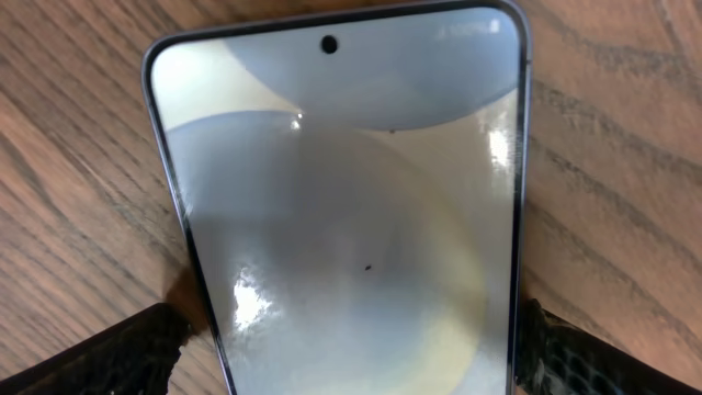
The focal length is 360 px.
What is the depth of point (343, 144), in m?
0.080
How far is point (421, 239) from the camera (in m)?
0.086
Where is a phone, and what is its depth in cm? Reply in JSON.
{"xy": [340, 120], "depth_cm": 7.8}
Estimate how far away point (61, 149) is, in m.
0.083
